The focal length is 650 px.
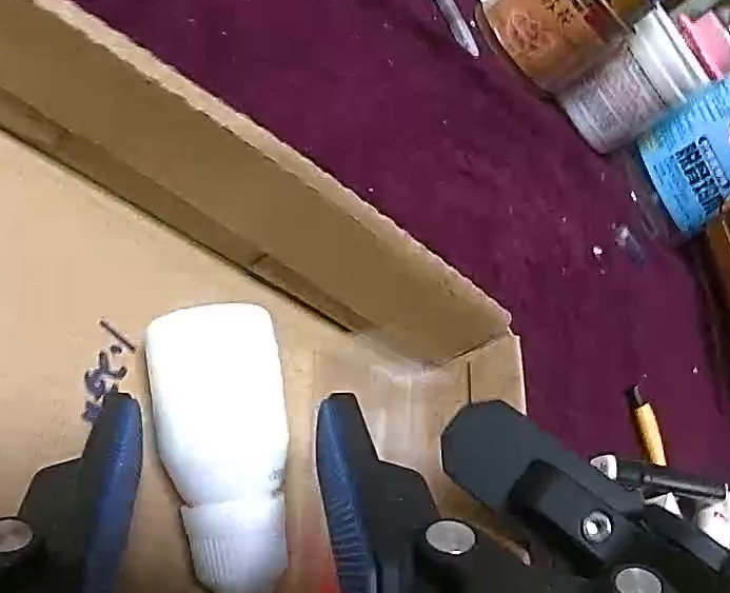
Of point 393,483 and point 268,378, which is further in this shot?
point 268,378

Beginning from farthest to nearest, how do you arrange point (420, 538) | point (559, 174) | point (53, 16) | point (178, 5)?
point (559, 174) > point (178, 5) > point (53, 16) > point (420, 538)

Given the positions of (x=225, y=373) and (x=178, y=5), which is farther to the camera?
(x=178, y=5)

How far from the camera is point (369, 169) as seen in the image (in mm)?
224

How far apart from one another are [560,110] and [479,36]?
95mm

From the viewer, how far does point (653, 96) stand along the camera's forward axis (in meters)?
0.414

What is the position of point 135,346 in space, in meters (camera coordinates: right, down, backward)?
(-0.048, 0.011, -0.129)

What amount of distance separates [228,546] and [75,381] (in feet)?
0.143

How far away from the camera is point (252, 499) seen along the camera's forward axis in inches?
4.53

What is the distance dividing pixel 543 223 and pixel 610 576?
266mm

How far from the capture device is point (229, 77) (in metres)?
0.190

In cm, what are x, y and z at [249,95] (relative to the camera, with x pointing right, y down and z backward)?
(-3.5, -6.3, -19.4)

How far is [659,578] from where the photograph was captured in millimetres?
76

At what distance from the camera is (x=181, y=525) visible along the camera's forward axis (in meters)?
0.121

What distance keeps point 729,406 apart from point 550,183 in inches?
12.07

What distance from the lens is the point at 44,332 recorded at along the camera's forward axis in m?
0.114

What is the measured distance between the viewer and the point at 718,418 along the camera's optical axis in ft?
1.534

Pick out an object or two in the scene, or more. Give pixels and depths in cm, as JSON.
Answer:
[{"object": "small white squeeze bottle", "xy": [220, 436], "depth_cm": 11.3}]
